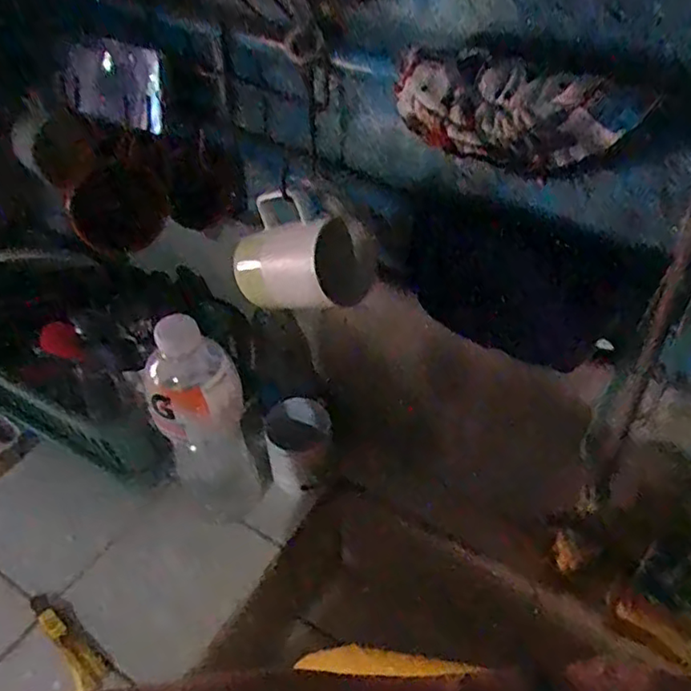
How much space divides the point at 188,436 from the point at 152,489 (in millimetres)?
188

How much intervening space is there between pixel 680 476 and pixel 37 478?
73.4cm

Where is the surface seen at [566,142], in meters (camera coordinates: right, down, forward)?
(0.131, -0.120, 0.368)

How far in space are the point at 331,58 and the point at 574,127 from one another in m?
0.200

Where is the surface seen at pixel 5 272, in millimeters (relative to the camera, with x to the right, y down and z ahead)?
(-403, -87, 739)

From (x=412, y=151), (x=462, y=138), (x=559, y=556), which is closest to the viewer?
(x=462, y=138)

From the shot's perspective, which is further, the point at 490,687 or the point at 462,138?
the point at 490,687

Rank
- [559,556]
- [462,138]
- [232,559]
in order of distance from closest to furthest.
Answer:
[462,138] < [559,556] < [232,559]

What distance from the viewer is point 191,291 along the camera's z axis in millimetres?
811

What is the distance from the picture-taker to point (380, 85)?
0.488 metres

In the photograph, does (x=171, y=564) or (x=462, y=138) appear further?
(x=171, y=564)

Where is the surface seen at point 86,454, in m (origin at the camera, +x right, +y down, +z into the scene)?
(-0.329, 0.138, 0.790)

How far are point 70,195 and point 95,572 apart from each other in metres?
0.433

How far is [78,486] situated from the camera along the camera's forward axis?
0.782 metres

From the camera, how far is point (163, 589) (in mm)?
742

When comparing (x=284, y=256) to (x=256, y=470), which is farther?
(x=256, y=470)

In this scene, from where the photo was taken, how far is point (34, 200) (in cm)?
63.5

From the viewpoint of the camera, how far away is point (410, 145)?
525mm

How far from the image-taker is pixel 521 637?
716 mm

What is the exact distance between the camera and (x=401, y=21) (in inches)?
17.76

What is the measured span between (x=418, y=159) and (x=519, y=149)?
0.170 meters

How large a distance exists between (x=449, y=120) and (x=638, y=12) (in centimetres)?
12.0

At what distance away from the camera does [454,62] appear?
0.402 meters
